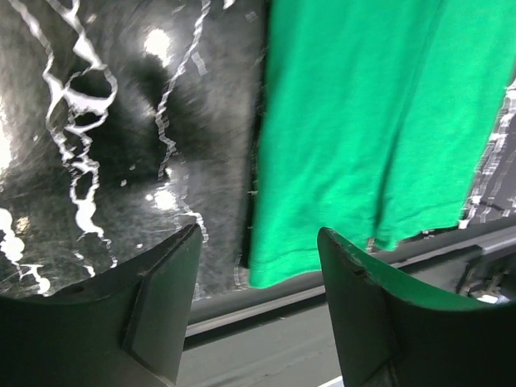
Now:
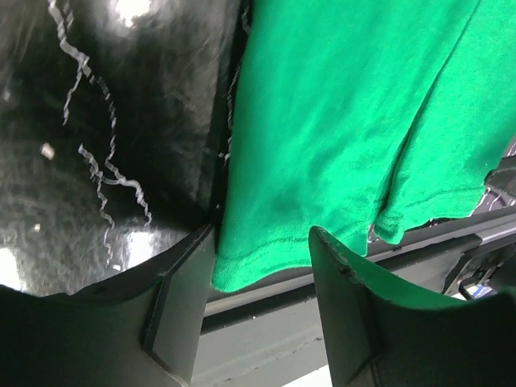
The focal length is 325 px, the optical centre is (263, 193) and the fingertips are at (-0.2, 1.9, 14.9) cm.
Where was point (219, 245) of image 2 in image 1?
[250, 253]
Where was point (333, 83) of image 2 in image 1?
[322, 138]
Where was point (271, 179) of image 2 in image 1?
[285, 205]
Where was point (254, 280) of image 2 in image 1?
[279, 281]
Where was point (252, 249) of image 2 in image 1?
[276, 256]
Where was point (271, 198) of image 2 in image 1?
[287, 219]
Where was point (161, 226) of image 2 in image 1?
[214, 243]
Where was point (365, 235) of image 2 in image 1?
[365, 245]
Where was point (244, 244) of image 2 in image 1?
[269, 252]
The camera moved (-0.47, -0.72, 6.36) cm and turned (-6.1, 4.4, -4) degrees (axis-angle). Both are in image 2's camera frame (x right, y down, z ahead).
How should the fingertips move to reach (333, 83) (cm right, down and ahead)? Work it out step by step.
In image 1: (322, 138)
Lens distortion: small
With the camera's turn undone = (322, 138) rotated by (6.1, -4.4, 4) degrees = (303, 106)
Parallax in x = 303 - 333 = -30 px
Pixels from centre = 303 - 263 = 40 px
Depth = (focal length * move right - pixels from centre * move ahead) / parallax = (325 * (-0.47) - 40 * 6.36) / (-30) = (-152.75 - 254.4) / (-30) = -407.15 / (-30) = 13.6 cm
Right of the camera = (x - centre x) * depth / focal length = (333 - 263) * 13.6 / 325 = 2.9 cm
Down from the camera = (y - centre y) * depth / focal length = (83 - 193) * 13.6 / 325 = -4.6 cm
Offset = (right, down, depth) - fingertips = (2.9, -4.6, 13.6) - (-0.2, 1.9, 14.9) = (3.1, -6.5, -1.3) cm
Would the fingertips close on that exact spot? no
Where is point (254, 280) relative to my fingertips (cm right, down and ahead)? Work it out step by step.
In image 1: (279, 281)
Lens distortion: small
With the camera's turn undone = (279, 281) rotated by (6.1, -4.4, 4) degrees = (249, 245)
Parallax in y = 245 - 280 = -35 px
Pixels from centre = 245 - 193 = 52 px
Depth = (focal length * move down - pixels from centre * move ahead) / parallax = (325 * (-0.72) - 52 * 6.36) / (-35) = (-234 - 330.72) / (-35) = -564.72 / (-35) = 16.1 cm
Right of the camera = (x - centre x) * depth / focal length = (254 - 263) * 16.1 / 325 = -0.4 cm
Down from the camera = (y - centre y) * depth / focal length = (280 - 193) * 16.1 / 325 = 4.3 cm
Offset = (right, down, depth) - fingertips = (-0.4, 4.3, 16.1) - (-0.2, 1.9, 14.9) = (-0.2, 2.4, 1.2) cm
Would the fingertips close on that exact spot? no
